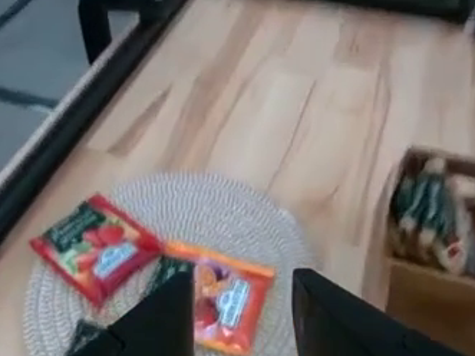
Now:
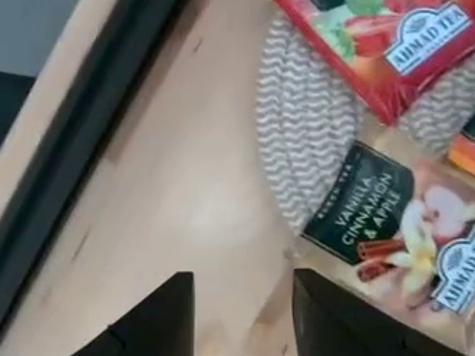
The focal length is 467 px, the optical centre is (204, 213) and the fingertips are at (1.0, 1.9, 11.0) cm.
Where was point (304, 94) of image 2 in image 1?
[52, 297]
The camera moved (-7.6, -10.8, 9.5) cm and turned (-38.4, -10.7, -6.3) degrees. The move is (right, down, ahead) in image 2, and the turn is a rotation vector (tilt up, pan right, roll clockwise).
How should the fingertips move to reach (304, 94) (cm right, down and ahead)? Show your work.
In image 1: (52, 297)
Lens distortion: small
Corrected for the turn = (52, 297) rotated by (38.4, 10.7, 6.3) degrees = (144, -49)
Parallax in x = 144 - 304 = -160 px
Pixels from centre = 144 - 204 = -60 px
Depth = (focal length * move right - pixels from centre * move ahead) / parallax = (467 * (-7.6) - (-60) * 9.5) / (-160) = (-3549.2 - (-570)) / (-160) = -2979.2 / (-160) = 18.6 cm
Right of the camera = (x - centre x) * depth / focal length = (304 - 204) * 18.6 / 467 = 4.0 cm
Down from the camera = (y - centre y) * depth / focal length = (94 - 213) * 18.6 / 467 = -4.7 cm
From the fingertips = (right, down, depth) - fingertips = (4.0, -4.7, 18.6) - (1.0, 1.9, 11.0) = (3.0, -6.6, 7.6) cm
Would closing now pinch that exact spot? no
